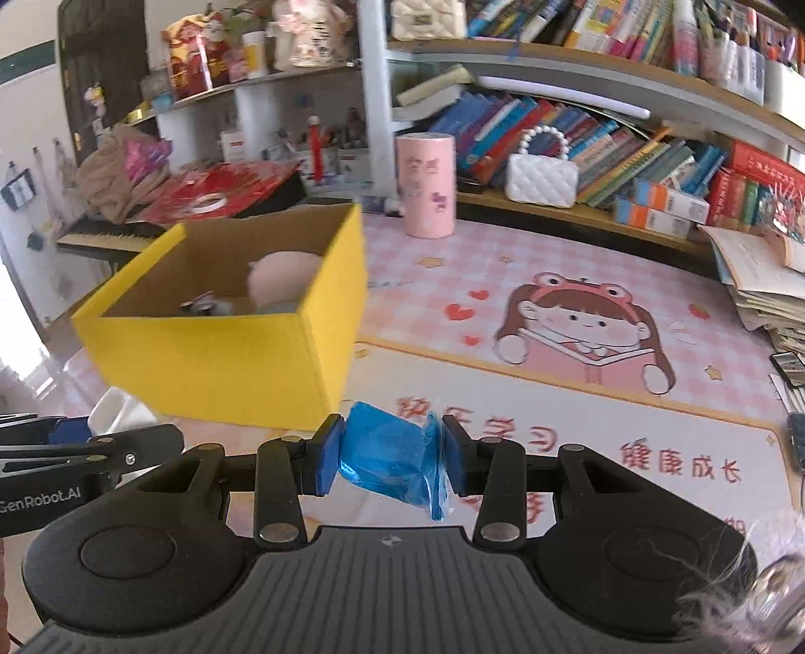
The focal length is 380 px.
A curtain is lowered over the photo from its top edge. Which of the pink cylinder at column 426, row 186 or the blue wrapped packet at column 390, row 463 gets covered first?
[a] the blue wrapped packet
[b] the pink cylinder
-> [b] the pink cylinder
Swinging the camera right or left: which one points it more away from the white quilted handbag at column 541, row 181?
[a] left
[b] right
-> [a] left
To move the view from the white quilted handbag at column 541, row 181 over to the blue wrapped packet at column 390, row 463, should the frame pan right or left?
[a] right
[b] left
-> [b] left
